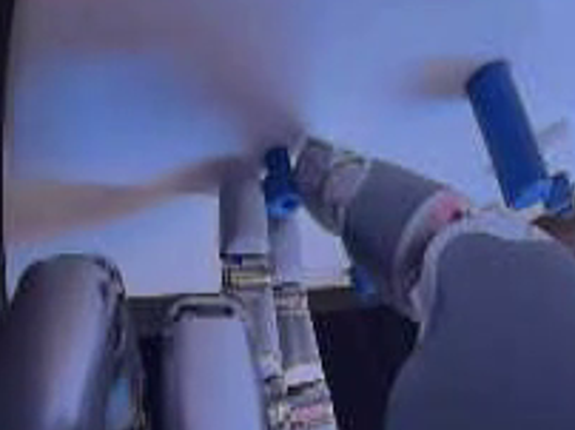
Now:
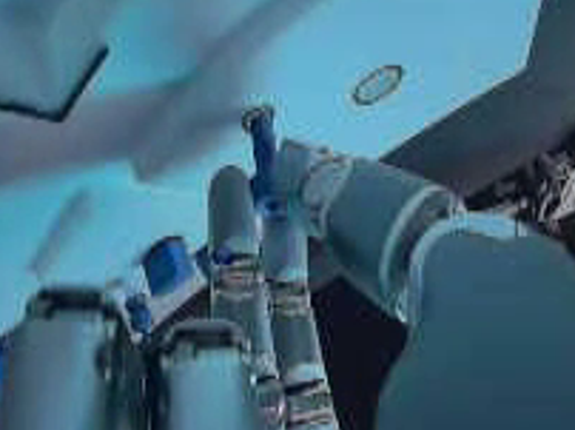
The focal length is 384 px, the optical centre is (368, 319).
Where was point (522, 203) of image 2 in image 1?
out of view
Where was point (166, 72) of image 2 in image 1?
out of view
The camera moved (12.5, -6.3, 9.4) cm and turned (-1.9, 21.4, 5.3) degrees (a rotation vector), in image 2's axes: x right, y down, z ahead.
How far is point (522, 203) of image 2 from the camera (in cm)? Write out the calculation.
Same point in image 1: out of view, so can't triangulate
Depth by eye ~ 142.5 cm
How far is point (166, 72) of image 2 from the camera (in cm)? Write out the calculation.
Same point in image 1: out of view, so can't triangulate
Depth by eye ~ 8.9 cm
